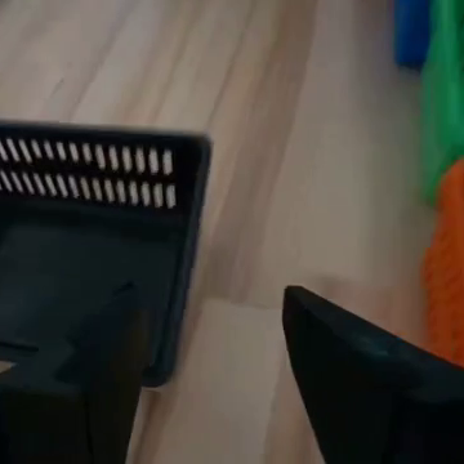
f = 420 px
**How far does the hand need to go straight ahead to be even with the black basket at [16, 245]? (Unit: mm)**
130 millimeters.

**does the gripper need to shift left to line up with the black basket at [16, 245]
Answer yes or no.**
Yes.

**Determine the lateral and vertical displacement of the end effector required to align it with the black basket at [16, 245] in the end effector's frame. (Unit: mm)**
Left: 110 millimeters, down: 33 millimeters.

